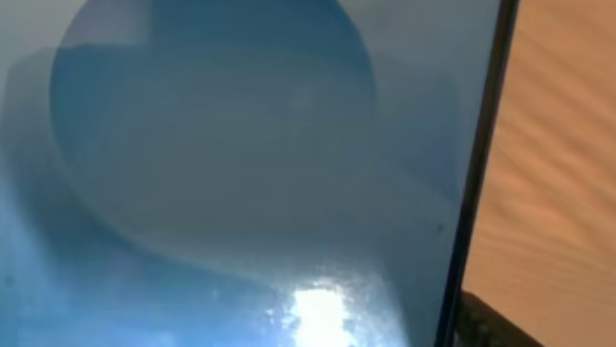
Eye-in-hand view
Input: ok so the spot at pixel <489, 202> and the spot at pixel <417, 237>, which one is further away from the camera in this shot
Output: The spot at pixel <489, 202>.
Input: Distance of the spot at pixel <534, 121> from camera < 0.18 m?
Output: No.
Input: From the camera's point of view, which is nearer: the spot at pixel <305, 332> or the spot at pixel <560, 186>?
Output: The spot at pixel <305, 332>.
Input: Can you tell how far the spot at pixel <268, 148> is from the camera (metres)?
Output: 0.082 m.
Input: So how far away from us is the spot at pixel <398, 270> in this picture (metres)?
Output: 0.093 m.
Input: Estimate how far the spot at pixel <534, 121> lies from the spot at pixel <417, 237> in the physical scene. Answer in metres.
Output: 0.222 m.
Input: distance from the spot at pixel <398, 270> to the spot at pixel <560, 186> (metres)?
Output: 0.257 m.
